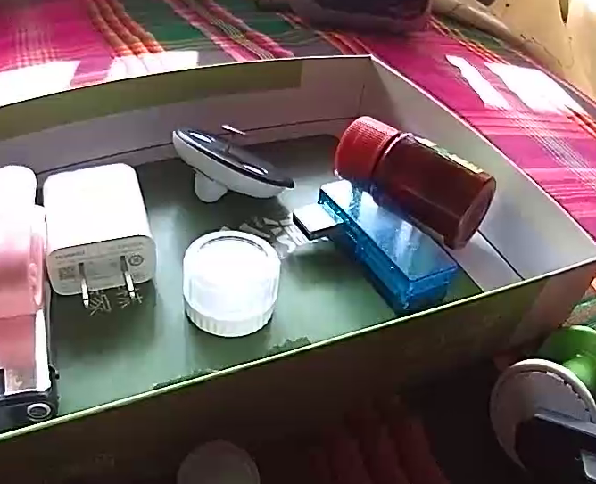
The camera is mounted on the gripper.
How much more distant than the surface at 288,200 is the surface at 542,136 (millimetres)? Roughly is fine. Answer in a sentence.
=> Relative to the camera, the surface at 542,136 is deeper than the surface at 288,200 by 107 mm.
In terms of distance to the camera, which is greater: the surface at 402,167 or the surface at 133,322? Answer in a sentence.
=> Out of the surface at 402,167 and the surface at 133,322, the one further from the camera is the surface at 402,167.
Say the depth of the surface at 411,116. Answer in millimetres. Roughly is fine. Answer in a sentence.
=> The camera depth at the surface at 411,116 is 241 mm.
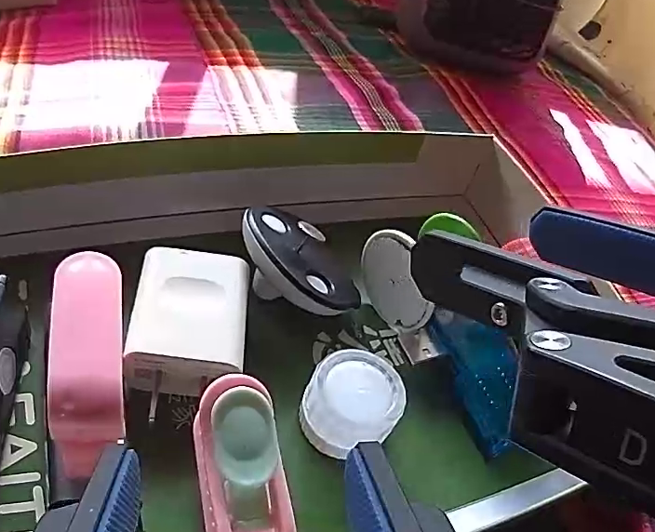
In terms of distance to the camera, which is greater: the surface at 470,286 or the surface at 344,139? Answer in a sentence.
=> Out of the surface at 470,286 and the surface at 344,139, the one further from the camera is the surface at 344,139.
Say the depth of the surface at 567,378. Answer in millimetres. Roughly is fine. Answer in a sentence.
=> The camera depth at the surface at 567,378 is 84 mm.
